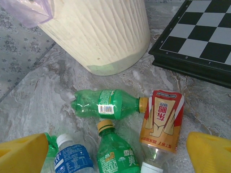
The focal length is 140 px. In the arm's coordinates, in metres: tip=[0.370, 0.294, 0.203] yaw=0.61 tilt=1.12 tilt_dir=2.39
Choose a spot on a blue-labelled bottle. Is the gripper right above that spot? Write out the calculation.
Blue-labelled bottle: at (72, 158)
Going straight down, the gripper lands at: (156, 165)
Offset right in the image ≈ -0.133 m
Offset up in the image ≈ 0.015 m
Image right, in the arm's axes = (cos(yaw), sin(yaw)) = (cos(0.61), sin(0.61)) = (0.820, 0.573)
Image up, in the arm's axes = (-sin(yaw), cos(yaw)) = (-0.573, 0.820)
Move = offset right × image right + offset up × image up = -0.133 × (0.820, 0.573) + 0.015 × (-0.573, 0.820) = (-0.118, -0.064) m
New position = tip + move = (0.370, 0.294) + (-0.118, -0.064) = (0.252, 0.230) m
Length of the move = √((-0.118)² + (-0.064)²) = 0.134 m
Lined up (within 0.02 m)? 0.134 ≥ 0.02, so no
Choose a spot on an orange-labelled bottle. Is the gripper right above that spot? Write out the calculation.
Orange-labelled bottle: at (160, 123)
Going straight down, the gripper lands at: (156, 165)
Offset right in the image ≈ 0.019 m
Offset up in the image ≈ 0.051 m
Image right, in the arm's axes = (cos(yaw), sin(yaw)) = (cos(0.61), sin(0.61)) = (0.820, 0.573)
Image up, in the arm's axes = (-sin(yaw), cos(yaw)) = (-0.573, 0.820)
Move = offset right × image right + offset up × image up = 0.019 × (0.820, 0.573) + 0.051 × (-0.573, 0.820) = (-0.014, 0.053) m
New position = tip + move = (0.370, 0.294) + (-0.014, 0.053) = (0.356, 0.347) m
Length of the move = √((-0.014)² + 0.053²) = 0.055 m
Lined up (within 0.02 m)? 0.055 ≥ 0.02, so no
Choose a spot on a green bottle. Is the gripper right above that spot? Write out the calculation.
Green bottle: at (105, 104)
Going straight down, the gripper lands at: (156, 165)
Offset right in the image ≈ -0.074 m
Offset up in the image ≈ 0.103 m
Image right, in the arm's axes = (cos(yaw), sin(yaw)) = (cos(0.61), sin(0.61)) = (0.820, 0.573)
Image up, in the arm's axes = (-sin(yaw), cos(yaw)) = (-0.573, 0.820)
Move = offset right × image right + offset up × image up = -0.074 × (0.820, 0.573) + 0.103 × (-0.573, 0.820) = (-0.120, 0.042) m
New position = tip + move = (0.370, 0.294) + (-0.120, 0.042) = (0.250, 0.336) m
Length of the move = √((-0.120)² + 0.042²) = 0.127 m
Lined up (within 0.02 m)? 0.127 ≥ 0.02, so no
